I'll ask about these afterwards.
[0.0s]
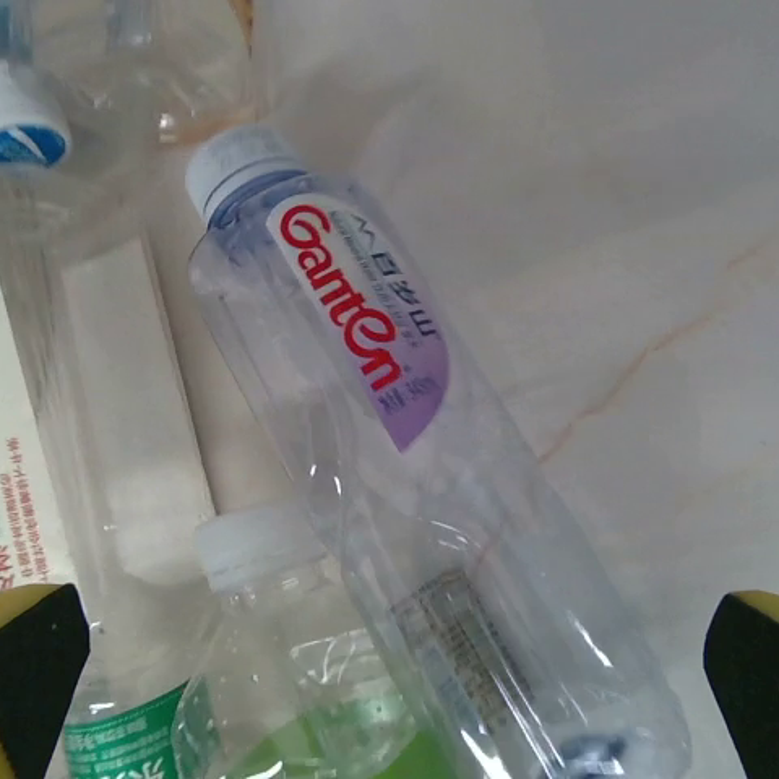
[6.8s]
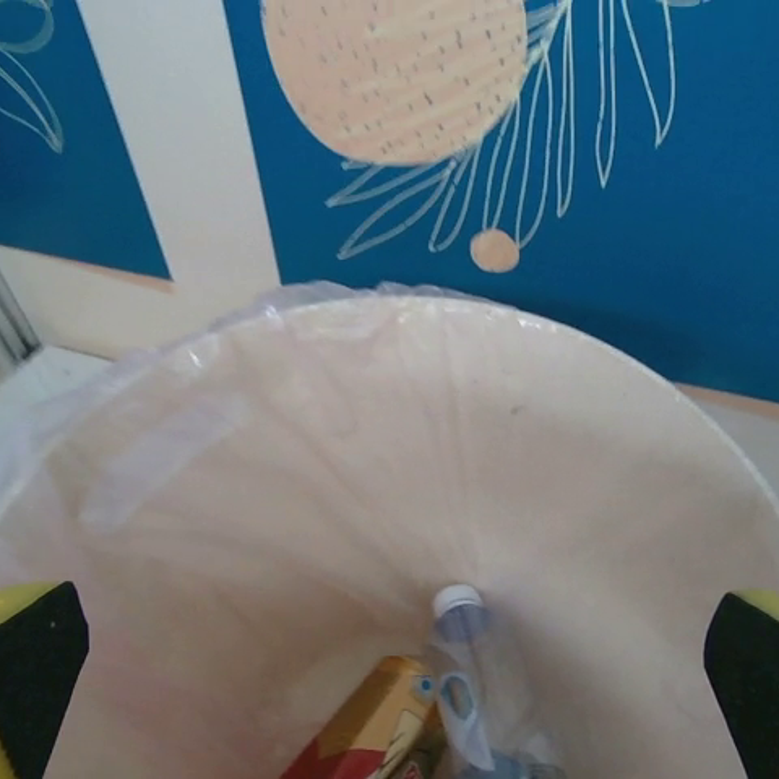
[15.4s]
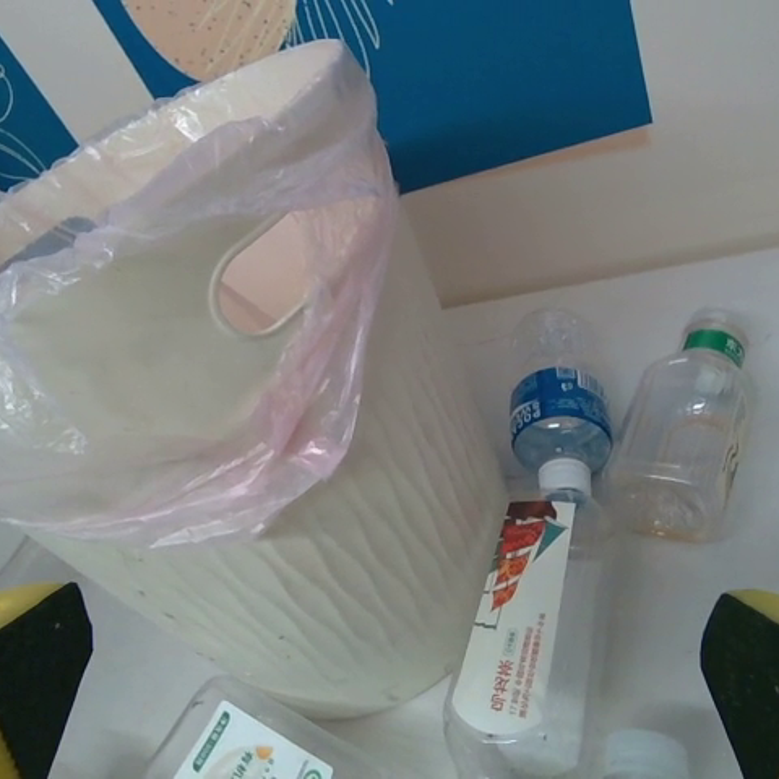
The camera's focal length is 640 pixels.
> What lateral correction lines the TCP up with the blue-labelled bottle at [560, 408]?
right 104 millimeters
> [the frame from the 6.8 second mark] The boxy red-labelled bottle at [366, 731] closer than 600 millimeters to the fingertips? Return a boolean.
true
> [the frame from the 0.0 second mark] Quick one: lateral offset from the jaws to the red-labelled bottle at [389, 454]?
left 1 millimeter
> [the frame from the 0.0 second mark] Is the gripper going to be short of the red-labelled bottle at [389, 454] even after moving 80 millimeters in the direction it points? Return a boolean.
false
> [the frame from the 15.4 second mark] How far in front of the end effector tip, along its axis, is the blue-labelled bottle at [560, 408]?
approximately 280 millimeters
